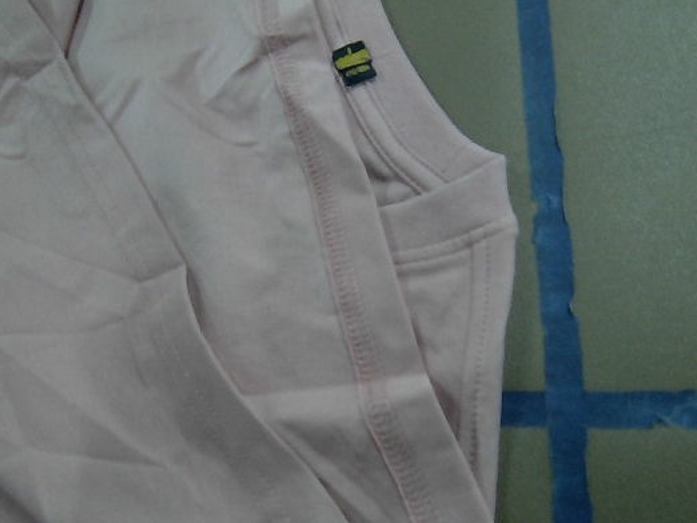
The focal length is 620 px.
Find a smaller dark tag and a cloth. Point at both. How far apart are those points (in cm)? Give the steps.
Smaller dark tag: at (353, 60), depth ~ 21.3 cm
Cloth: at (204, 274), depth ~ 20.6 cm
Difference across the image ~ 8.9 cm
Depth difference = 21.3 - 20.6 = 0.7 cm
Distance = sqrt(difference across the image**2 + depth difference**2) = sqrt(8.9**2 + 0.7**2) = 8.9 cm
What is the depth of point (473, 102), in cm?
19.9
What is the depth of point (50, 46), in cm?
25.9
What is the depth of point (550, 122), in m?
0.191
